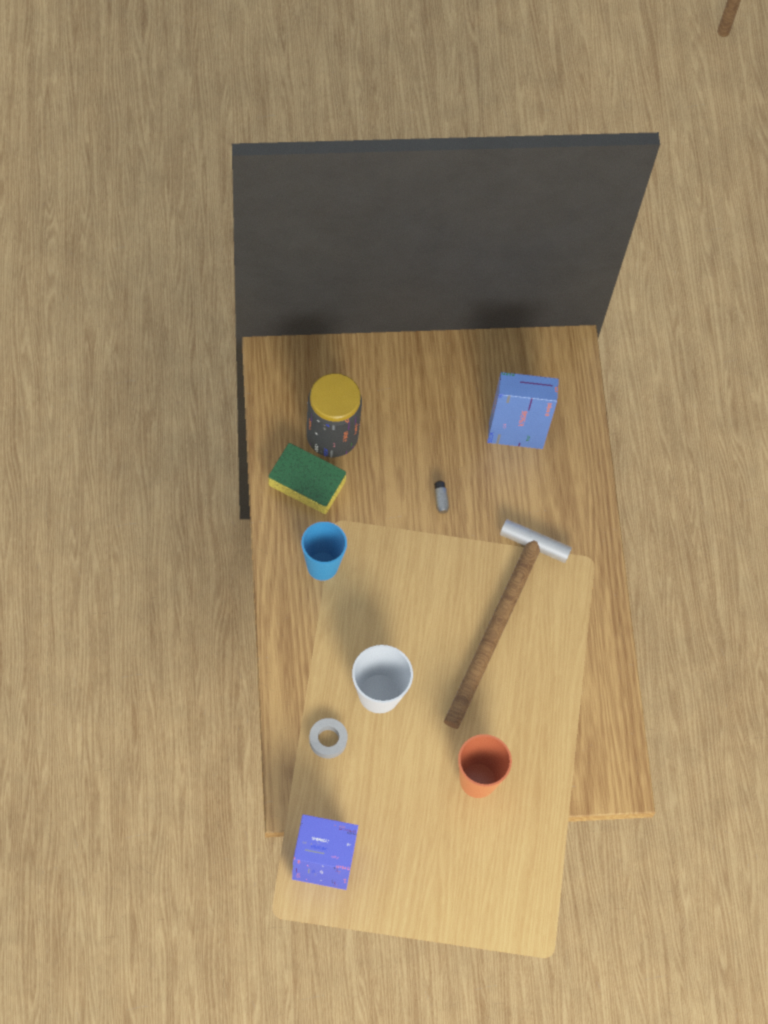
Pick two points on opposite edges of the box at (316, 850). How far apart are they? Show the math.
Real size ≈ 7.9 cm
Edges: (296, 846), (352, 857)
Size in the image = √((352 - 296)² + (857 - 846)²) = 57 px
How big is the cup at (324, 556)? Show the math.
Real size ≈ 8.9 cm
Edges: (324, 522), (324, 579)
Size in the image = 579 - 522 = 57 px
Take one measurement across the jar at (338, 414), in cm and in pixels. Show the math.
Real size ≈ 8.1 cm
Edges: (307, 413), (360, 416)
Size in the image = √((360 - 307)² + (416 - 413)²) = 53 px
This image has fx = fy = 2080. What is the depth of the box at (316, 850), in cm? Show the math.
Depth = focal length · real size / size in the image = 2080 · 7.9 / 57 = 288.3 cm
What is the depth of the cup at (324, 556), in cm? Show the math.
Depth = focal length · real size / size in the image = 2080 · 8.9 / 57 = 324.8 cm
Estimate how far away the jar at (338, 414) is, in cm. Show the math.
Depth = focal length · real size / size in the image = 2080 · 8.1 / 53 = 317.9 cm
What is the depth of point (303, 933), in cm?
373.0
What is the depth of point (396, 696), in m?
3.12
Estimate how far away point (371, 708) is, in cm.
308.5
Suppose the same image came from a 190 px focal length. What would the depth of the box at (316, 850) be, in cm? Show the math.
Depth = focal length · real size / size in the image = 190 · 7.9 / 57 = 26.3 cm
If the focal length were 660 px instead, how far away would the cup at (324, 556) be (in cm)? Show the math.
Depth = focal length · real size / size in the image = 660 · 8.9 / 57 = 103.1 cm
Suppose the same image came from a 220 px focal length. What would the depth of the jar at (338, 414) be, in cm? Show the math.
Depth = focal length · real size / size in the image = 220 · 8.1 / 53 = 33.6 cm
